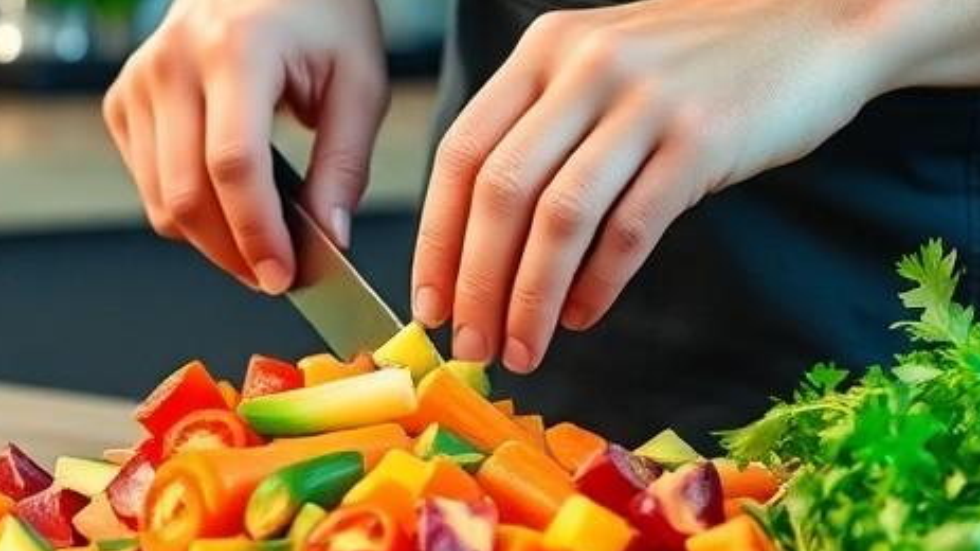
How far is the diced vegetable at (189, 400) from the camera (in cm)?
130.5
